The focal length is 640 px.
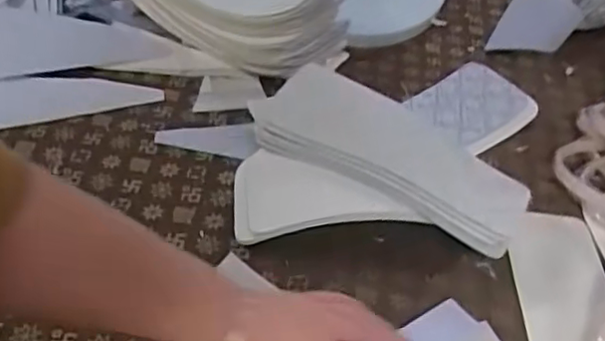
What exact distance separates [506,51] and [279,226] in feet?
1.628

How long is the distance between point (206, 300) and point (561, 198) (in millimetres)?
504

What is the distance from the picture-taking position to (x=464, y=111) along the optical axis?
827 millimetres

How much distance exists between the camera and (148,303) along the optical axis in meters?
0.404

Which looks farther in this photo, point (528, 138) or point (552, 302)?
point (528, 138)

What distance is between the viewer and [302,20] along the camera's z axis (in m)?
0.788

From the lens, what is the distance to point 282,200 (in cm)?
63.1

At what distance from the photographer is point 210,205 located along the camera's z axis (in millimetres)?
693

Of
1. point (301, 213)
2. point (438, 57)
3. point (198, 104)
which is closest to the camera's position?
point (301, 213)

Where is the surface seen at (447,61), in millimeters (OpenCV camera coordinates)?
(212, -159, 941)

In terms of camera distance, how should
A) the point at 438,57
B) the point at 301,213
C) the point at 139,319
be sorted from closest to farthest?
the point at 139,319 → the point at 301,213 → the point at 438,57

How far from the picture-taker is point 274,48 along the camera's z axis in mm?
801

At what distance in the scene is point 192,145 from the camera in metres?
0.762

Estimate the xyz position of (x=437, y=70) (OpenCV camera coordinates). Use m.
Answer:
(0.188, -0.140, 0.898)

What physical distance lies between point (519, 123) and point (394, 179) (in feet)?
0.935

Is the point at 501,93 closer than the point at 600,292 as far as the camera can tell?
No

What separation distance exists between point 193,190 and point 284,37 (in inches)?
8.93

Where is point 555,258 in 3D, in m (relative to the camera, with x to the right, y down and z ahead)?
(0.250, 0.087, 0.635)

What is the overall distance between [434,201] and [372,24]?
369 millimetres

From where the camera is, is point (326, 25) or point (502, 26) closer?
point (326, 25)

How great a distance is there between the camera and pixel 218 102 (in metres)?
0.812

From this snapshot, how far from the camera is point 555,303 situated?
0.635m

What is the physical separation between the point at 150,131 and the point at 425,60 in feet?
1.352
